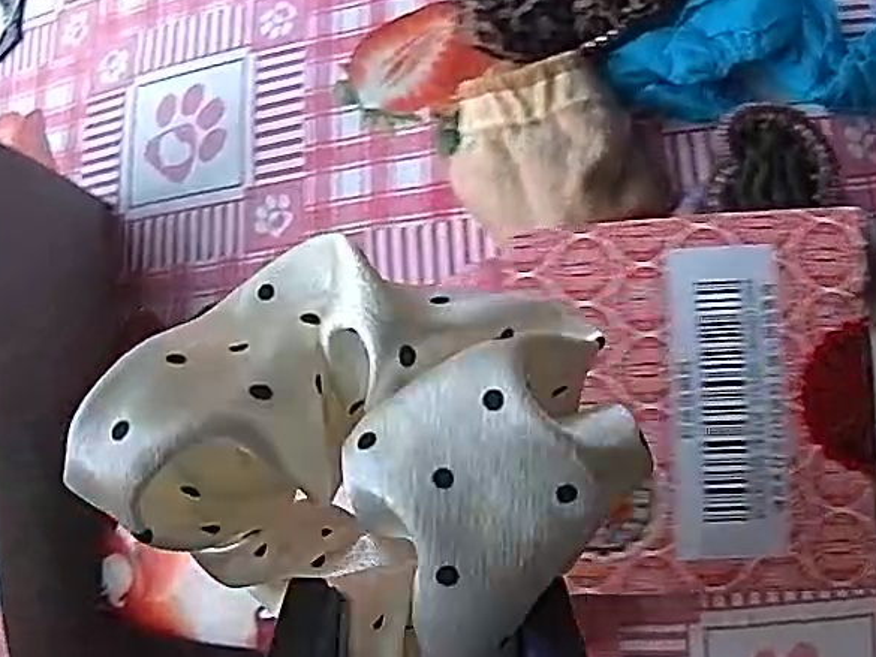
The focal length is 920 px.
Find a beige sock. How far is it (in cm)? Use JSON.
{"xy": [547, 151], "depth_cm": 32.1}
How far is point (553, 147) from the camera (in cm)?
31.9
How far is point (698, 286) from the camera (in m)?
0.184
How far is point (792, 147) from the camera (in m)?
0.273
